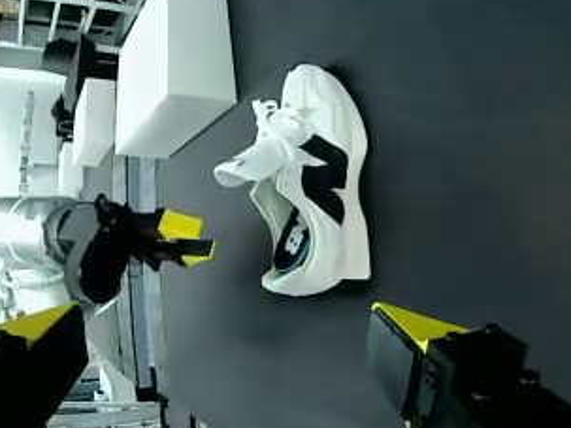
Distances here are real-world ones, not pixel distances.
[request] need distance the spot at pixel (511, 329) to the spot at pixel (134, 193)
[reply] Around 127.5cm.
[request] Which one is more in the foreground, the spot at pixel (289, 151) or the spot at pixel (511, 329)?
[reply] The spot at pixel (511, 329) is closest.
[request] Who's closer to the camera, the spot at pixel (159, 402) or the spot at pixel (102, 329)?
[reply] Pretty sure it's the spot at pixel (102, 329).
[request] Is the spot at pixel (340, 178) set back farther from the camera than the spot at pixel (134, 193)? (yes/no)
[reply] no
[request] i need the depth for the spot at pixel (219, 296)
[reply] It's roughly 76.8cm from the lens.
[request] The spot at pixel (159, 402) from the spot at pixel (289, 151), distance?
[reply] Just about 214.7cm.
